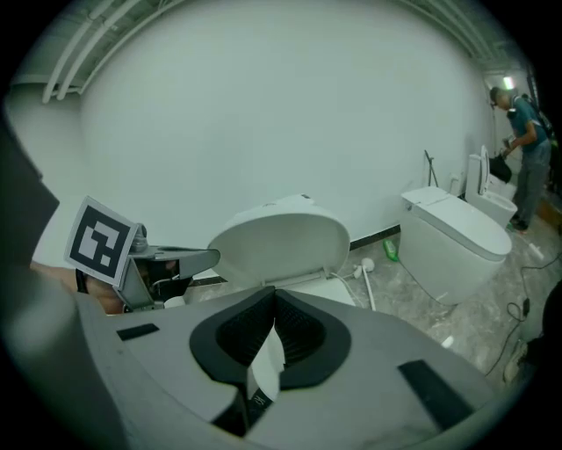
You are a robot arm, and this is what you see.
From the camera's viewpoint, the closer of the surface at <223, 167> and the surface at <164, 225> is the surface at <223, 167>.
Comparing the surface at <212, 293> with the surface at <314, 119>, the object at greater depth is the surface at <212, 293>.
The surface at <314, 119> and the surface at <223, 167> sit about 61.0 cm from each other.
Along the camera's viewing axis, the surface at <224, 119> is 61.3 cm out.
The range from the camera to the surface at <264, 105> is 60.2 cm.
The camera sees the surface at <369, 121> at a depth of 64.6 cm.
